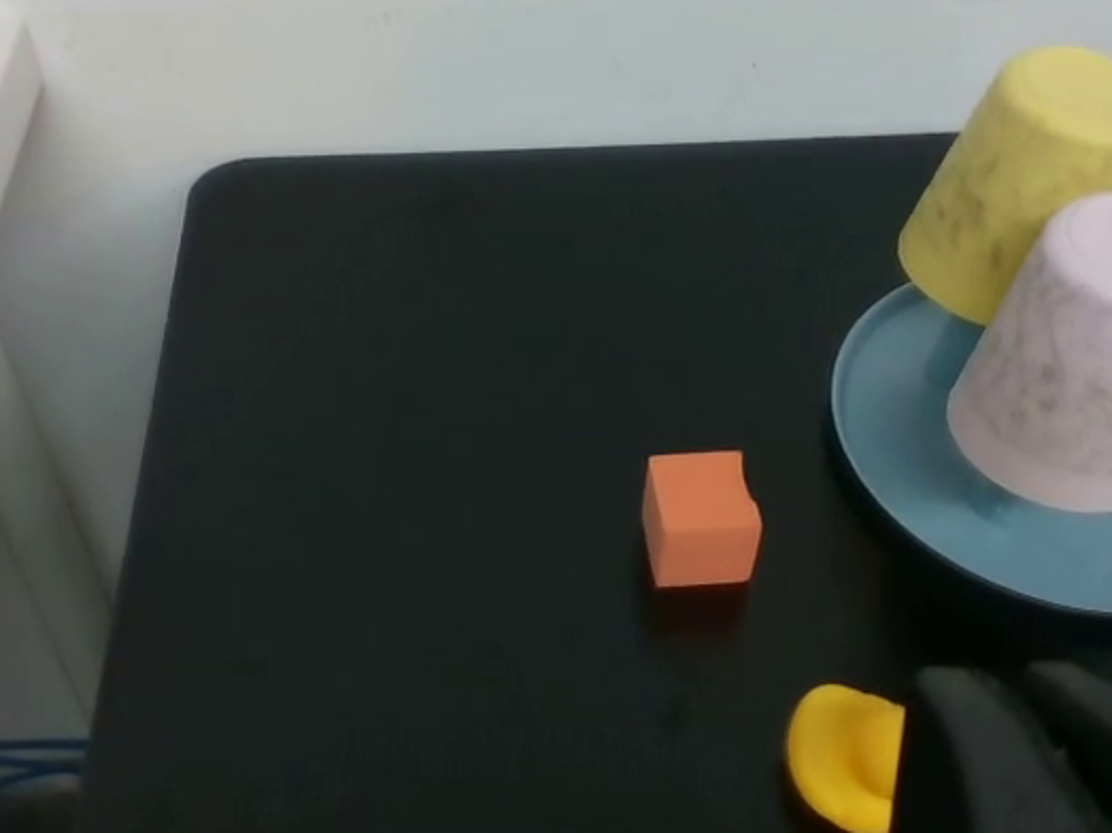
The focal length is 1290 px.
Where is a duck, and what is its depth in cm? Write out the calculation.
Location: (845, 759)
Edge pixels: (832, 826), (850, 687)
Apparent size = √((850 − 832)² + (826 − 687)²) = 140 px
Real size ≈ 5.3 cm
Distance from the camera = focal length × real size ÷ apparent size = 1290 × 5.3 ÷ 140 = 48.8 cm
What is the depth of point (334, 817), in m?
0.473
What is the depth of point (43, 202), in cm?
80.4
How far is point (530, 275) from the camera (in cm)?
69.9
